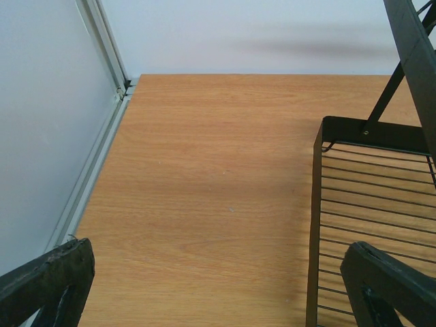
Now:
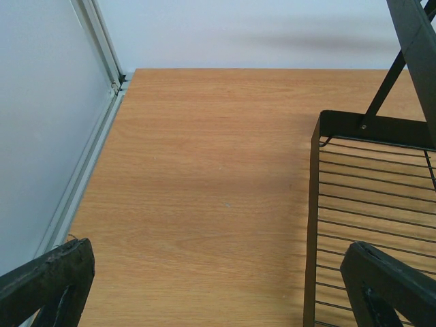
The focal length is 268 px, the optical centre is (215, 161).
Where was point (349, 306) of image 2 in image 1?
[351, 309]
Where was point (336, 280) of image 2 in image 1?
[338, 284]
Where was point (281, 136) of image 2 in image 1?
[284, 141]
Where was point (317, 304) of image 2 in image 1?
[319, 308]
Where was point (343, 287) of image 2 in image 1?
[345, 291]
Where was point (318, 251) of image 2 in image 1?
[320, 255]
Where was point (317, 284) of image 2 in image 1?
[319, 288]
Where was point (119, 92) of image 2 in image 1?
[124, 98]
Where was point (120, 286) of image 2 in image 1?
[125, 289]
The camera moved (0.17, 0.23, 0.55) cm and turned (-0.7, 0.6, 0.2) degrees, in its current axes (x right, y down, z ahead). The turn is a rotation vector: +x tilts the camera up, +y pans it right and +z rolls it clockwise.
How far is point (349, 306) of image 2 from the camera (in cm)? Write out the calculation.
Same point in image 1: (351, 309)
Lens distortion: small
Without the rotation = (351, 309) rotated by (0.7, -0.6, -0.2) degrees = (347, 304)
Disparity in x = 347 − 349 = -2 px, too small to triangulate
Estimated depth ≈ 27.6 cm
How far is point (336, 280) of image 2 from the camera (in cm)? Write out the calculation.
Same point in image 1: (338, 284)
Lens distortion: small
Without the rotation = (338, 284) rotated by (0.7, -0.6, -0.2) degrees = (334, 279)
Disparity in x = 334 − 336 = -2 px, too small to triangulate
Estimated depth ≈ 29.2 cm
